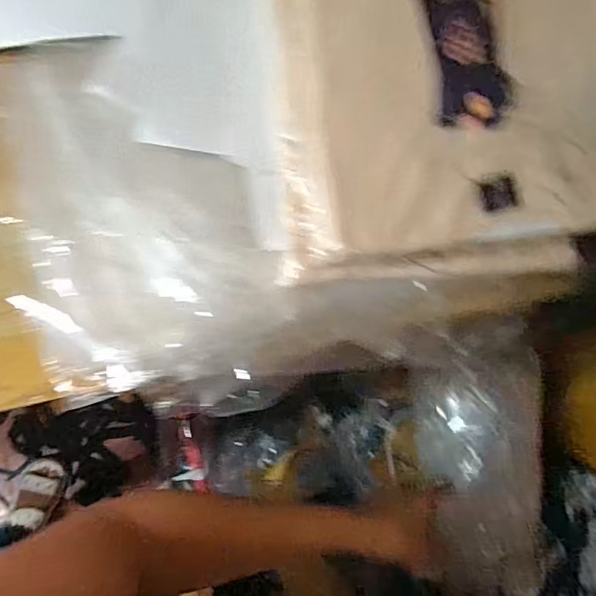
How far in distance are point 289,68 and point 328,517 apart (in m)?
0.54

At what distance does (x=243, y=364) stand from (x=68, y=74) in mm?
249

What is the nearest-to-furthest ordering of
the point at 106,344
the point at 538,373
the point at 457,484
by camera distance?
the point at 106,344, the point at 457,484, the point at 538,373

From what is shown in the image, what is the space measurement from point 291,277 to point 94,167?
16.3 cm

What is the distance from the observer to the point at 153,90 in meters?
0.38

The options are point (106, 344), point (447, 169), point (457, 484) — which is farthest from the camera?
point (457, 484)

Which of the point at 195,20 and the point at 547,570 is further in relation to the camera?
the point at 547,570

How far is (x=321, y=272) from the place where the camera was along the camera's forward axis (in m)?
0.34

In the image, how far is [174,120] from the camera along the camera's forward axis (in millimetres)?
374

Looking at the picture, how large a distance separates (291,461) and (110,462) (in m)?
0.62

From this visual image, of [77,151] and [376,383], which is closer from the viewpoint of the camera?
[77,151]

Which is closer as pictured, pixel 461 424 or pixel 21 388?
pixel 21 388

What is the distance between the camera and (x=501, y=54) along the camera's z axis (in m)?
0.36

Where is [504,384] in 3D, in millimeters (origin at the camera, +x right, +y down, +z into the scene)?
(234, 105, 625)

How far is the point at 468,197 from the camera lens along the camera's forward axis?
35.2 centimetres

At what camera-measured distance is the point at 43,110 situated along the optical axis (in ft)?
1.14

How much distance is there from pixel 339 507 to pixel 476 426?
20.6cm

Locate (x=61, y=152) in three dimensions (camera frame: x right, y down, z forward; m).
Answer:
(-0.170, -0.104, 0.344)

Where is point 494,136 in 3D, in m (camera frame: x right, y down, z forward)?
(0.123, -0.103, 0.358)

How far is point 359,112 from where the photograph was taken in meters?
0.34

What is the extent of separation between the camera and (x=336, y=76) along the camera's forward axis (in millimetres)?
340

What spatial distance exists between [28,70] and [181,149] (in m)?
0.12

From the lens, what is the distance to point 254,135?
37.1cm
